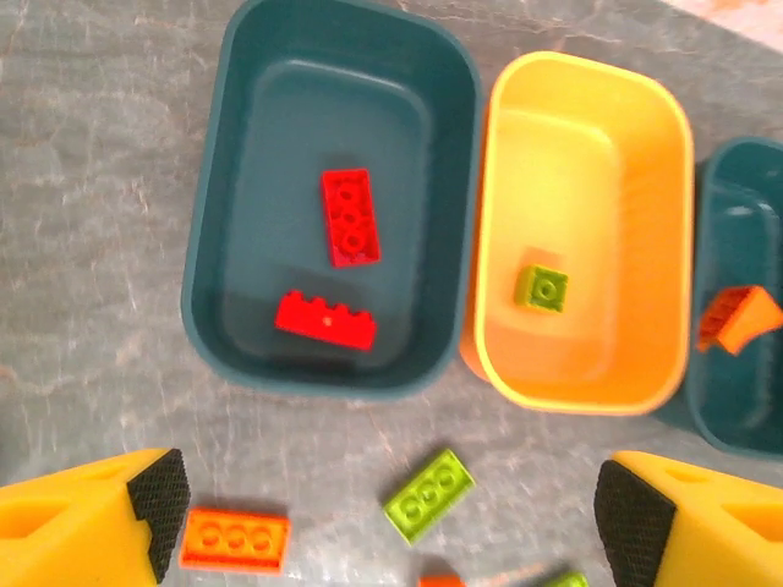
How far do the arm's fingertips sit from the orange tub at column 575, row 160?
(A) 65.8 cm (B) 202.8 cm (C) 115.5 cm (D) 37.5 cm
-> (D)
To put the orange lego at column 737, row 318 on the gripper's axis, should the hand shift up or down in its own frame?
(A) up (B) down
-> (B)
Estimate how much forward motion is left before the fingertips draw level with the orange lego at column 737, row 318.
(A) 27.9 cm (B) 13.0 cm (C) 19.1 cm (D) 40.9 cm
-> (A)
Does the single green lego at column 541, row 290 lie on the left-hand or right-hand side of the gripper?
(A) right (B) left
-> (A)
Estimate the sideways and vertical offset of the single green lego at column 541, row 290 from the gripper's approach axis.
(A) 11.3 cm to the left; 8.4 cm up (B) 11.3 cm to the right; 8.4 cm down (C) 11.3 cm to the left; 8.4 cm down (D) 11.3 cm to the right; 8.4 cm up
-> (B)
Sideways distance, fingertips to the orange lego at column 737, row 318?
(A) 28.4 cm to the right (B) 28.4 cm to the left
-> (A)
